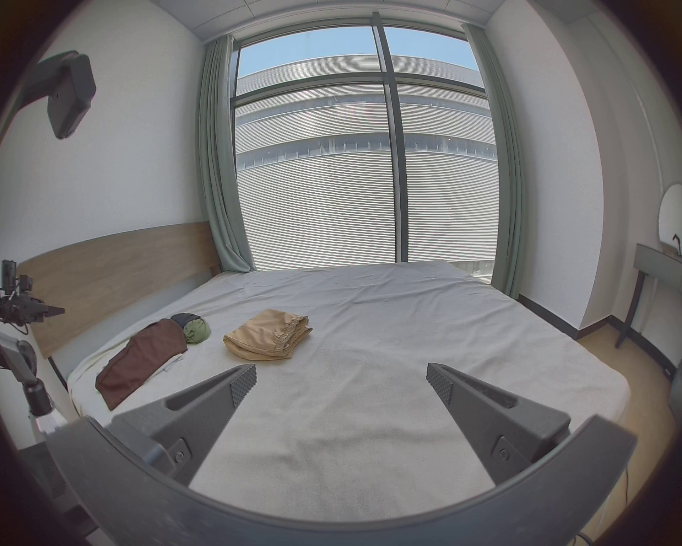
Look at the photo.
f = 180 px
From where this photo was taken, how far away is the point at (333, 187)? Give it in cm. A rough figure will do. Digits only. 143
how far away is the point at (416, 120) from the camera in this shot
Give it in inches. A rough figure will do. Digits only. 47
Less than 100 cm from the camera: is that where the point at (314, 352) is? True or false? True.
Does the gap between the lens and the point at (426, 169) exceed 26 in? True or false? True.
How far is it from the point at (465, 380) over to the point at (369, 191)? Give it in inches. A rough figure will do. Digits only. 62
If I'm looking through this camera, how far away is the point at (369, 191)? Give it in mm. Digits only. 1447
